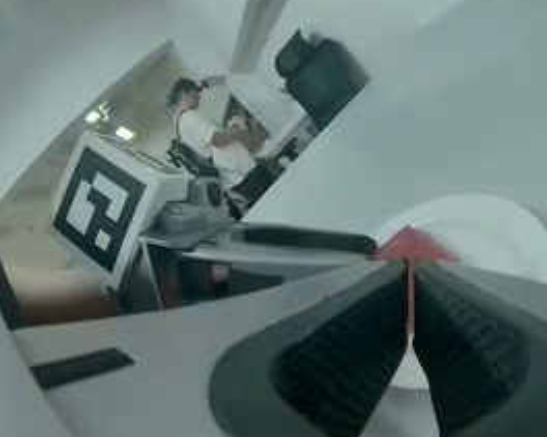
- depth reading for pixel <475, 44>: 38 centimetres
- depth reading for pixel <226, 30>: 211 centimetres
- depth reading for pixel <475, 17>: 48 centimetres
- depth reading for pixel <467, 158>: 23 centimetres
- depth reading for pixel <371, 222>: 31 centimetres
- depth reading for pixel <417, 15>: 93 centimetres
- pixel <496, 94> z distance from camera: 24 centimetres
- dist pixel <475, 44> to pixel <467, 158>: 31 centimetres
